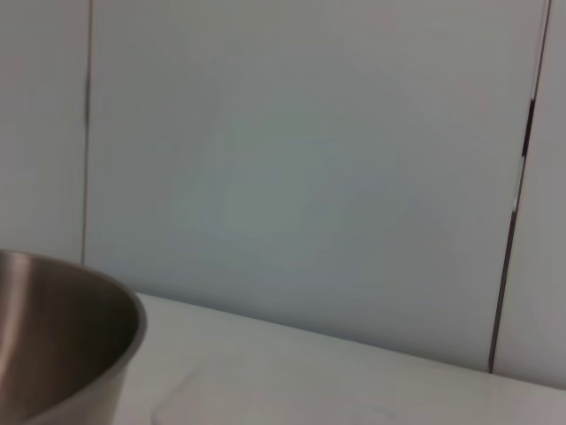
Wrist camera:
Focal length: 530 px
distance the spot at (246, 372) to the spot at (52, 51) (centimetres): 36.6
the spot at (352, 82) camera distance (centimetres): 43.7
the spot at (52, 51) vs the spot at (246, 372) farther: spot at (52, 51)
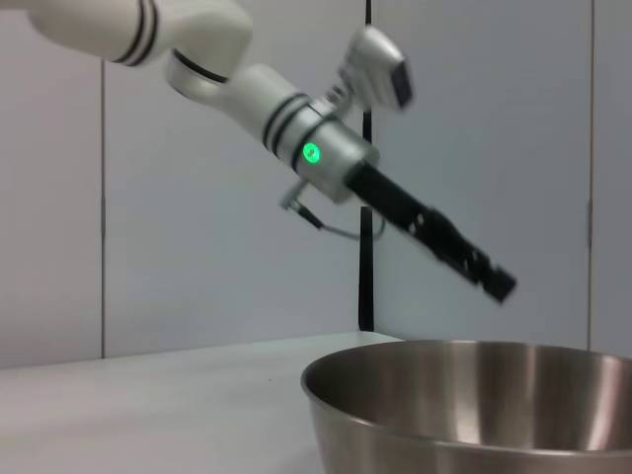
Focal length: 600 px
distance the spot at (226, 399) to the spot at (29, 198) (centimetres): 34.7
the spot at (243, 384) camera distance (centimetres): 67.9
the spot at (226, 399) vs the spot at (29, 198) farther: spot at (29, 198)
